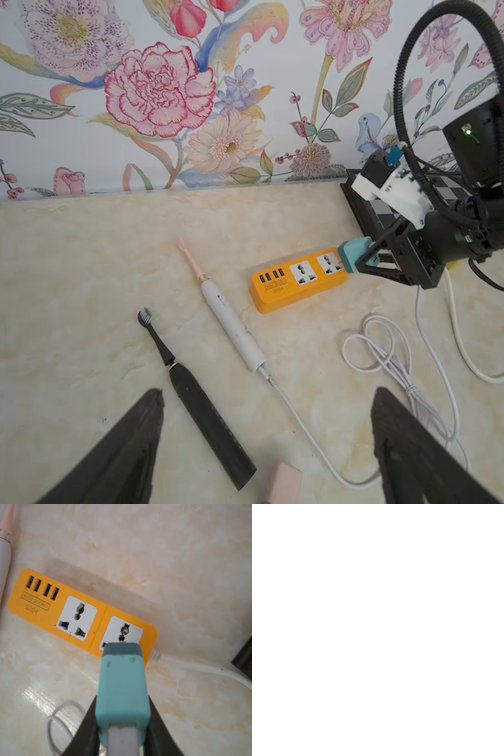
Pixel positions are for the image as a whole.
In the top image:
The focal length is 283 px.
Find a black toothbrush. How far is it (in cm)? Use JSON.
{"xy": [206, 418], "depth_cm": 29.9}
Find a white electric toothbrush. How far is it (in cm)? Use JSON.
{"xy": [231, 324], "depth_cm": 37.0}
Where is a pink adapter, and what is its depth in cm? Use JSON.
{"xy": [284, 482], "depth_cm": 26.4}
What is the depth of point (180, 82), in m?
0.412
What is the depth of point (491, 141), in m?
0.234
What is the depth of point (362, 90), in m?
0.517
